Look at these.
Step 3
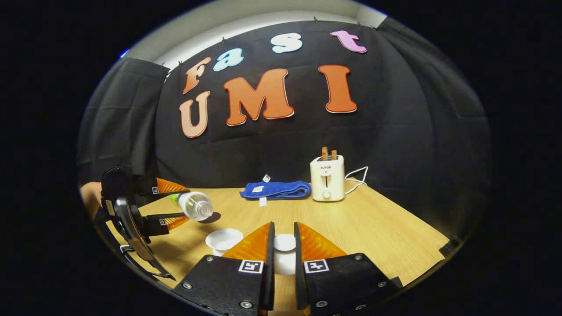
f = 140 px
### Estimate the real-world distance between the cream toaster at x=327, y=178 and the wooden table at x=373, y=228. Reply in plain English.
About 0.239 m.

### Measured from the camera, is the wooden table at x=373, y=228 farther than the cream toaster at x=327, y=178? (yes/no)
No

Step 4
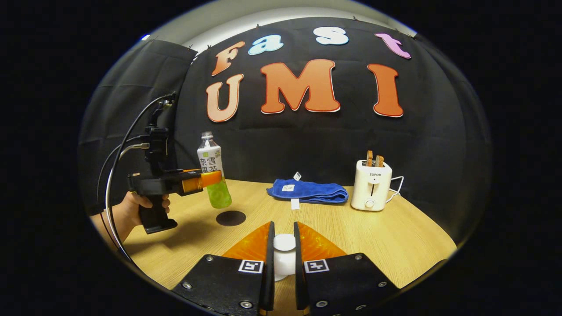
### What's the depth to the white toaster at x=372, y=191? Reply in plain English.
About 0.350 m from the camera.

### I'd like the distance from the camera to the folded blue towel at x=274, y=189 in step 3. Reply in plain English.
It's roughly 0.599 m from the lens.

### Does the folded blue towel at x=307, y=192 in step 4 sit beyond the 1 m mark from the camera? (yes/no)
No

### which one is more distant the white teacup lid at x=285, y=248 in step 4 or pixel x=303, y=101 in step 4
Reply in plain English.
Pixel x=303, y=101 in step 4 is deeper.

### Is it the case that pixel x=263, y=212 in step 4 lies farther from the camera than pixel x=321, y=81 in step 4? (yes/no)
No

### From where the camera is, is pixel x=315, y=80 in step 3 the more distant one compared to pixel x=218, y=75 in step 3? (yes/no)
No

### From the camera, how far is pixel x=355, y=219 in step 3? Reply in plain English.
Roughly 0.306 m from the viewpoint.

